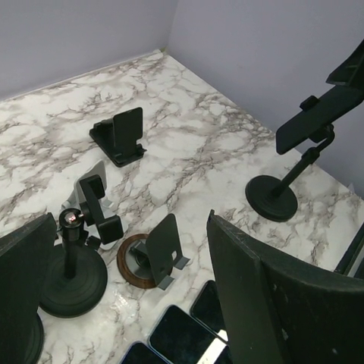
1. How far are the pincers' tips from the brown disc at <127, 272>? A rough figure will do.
about 337 mm
